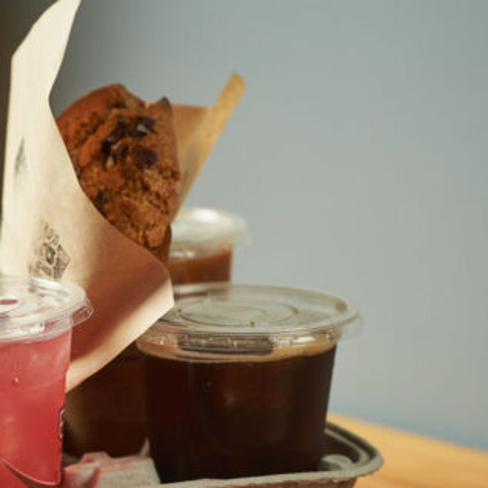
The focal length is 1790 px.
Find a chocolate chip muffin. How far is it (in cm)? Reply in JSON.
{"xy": [127, 162], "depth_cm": 72.6}
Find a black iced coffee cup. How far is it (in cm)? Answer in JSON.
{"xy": [240, 379], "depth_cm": 70.9}
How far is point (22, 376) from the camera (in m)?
0.683
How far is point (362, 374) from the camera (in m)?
1.038
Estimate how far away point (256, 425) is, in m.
0.715
